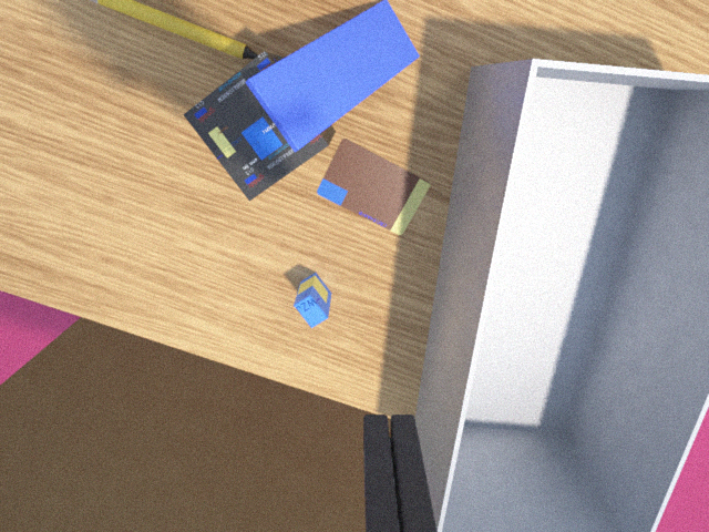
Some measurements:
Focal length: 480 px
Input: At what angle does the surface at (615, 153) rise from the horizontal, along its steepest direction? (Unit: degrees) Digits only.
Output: 0
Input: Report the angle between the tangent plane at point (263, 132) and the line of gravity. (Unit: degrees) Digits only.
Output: 90
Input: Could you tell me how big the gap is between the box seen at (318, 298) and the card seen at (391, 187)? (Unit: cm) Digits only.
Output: 6.7
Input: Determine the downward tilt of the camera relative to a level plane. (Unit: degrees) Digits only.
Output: 69
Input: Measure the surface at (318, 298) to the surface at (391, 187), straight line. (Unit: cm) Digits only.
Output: 11.6
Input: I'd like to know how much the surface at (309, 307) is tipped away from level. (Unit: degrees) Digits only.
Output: 1
